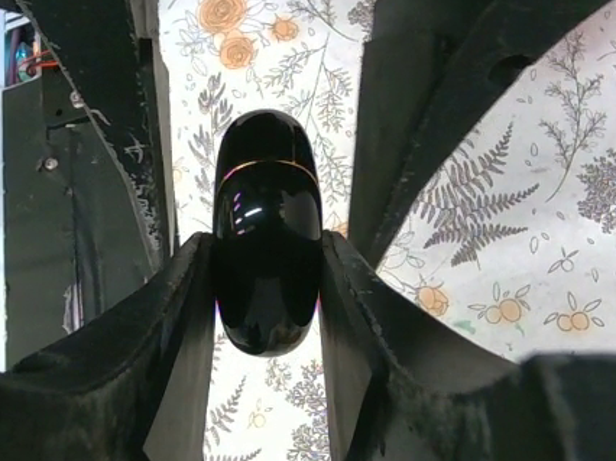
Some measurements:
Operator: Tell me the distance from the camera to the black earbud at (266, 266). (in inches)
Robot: 4.9 inches
